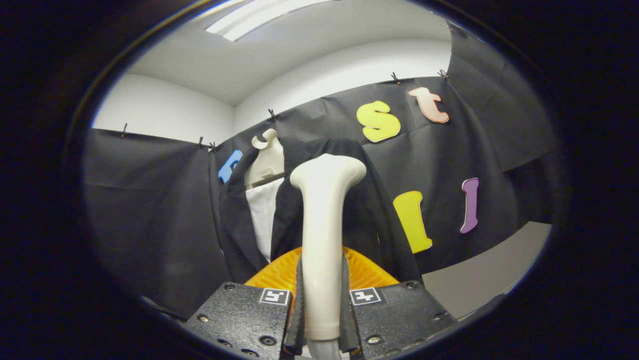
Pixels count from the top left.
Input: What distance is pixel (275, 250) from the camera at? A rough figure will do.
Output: 26 cm
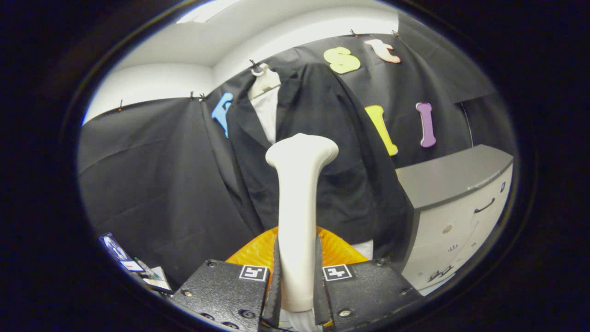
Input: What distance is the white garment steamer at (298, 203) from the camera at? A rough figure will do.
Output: 12 cm
